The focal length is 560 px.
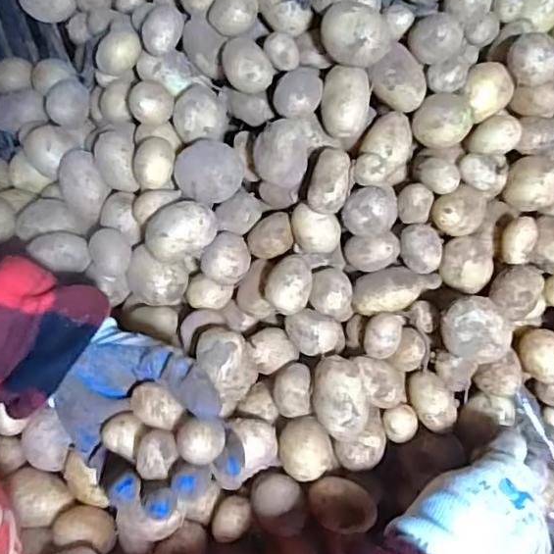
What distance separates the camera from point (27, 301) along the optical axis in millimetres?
391

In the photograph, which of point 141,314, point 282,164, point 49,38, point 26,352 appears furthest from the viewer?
point 49,38

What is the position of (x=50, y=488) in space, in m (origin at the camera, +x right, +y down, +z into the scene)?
(-0.191, 0.178, 0.486)

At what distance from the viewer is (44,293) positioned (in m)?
0.399

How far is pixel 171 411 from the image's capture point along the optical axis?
0.384 metres

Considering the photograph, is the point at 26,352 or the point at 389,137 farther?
the point at 389,137

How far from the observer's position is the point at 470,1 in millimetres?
454

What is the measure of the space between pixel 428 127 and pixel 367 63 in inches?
2.99

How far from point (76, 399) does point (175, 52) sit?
1.023 ft

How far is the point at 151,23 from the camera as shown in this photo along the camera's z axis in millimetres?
476

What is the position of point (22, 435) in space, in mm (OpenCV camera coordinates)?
(-218, 135, 490)

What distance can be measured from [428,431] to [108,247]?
31.7cm

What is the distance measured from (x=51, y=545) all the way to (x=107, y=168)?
316mm

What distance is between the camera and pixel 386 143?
1.537ft

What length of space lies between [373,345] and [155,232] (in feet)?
0.666

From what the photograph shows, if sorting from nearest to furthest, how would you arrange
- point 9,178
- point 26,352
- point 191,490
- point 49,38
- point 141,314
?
point 191,490 < point 26,352 < point 141,314 < point 9,178 < point 49,38

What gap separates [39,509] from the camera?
0.472 m

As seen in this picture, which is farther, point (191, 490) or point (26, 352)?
point (26, 352)

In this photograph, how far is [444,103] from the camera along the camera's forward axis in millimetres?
465

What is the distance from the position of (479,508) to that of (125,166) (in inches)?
15.27

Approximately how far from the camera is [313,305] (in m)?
0.476

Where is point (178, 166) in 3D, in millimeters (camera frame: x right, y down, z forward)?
(-84, -95, 480)

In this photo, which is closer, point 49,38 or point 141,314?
point 141,314
